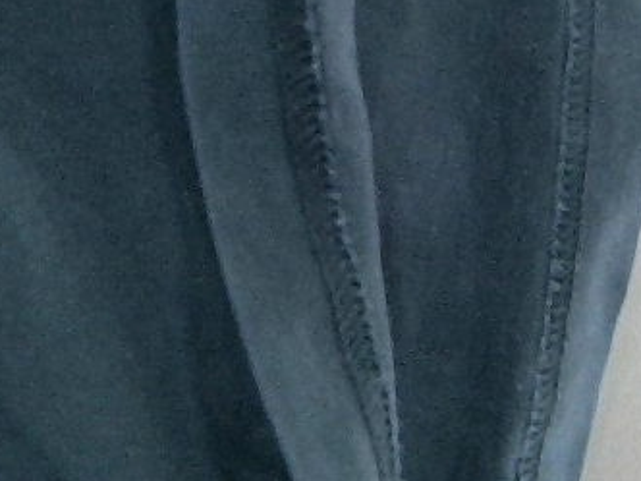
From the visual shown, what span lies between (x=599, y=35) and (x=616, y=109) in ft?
0.048

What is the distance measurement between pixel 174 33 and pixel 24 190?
0.037 metres

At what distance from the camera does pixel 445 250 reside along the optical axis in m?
0.168

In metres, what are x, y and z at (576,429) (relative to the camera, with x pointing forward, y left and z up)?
(0.174, -0.050, -0.037)

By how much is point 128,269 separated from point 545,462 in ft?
0.277

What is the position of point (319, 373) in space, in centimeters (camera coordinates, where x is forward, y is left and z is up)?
(15.9, 0.0, -2.3)

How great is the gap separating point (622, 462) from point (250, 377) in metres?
0.085

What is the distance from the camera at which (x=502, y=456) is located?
0.164 metres

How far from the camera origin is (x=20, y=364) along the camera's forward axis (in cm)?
15.3

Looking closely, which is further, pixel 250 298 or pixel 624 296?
pixel 624 296

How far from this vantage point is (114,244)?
6.19 inches

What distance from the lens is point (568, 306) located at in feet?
0.540

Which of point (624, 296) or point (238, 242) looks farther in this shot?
point (624, 296)

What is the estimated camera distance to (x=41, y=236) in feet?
0.505

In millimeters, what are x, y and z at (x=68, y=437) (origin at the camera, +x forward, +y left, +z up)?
(155, 42, -33)

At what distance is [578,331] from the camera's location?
0.549 ft

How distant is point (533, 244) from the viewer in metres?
0.165

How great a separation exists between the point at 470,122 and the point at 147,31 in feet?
0.201

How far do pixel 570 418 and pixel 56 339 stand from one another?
0.312 feet

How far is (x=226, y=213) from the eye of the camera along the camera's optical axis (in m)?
0.157

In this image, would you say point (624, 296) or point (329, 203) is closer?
point (329, 203)
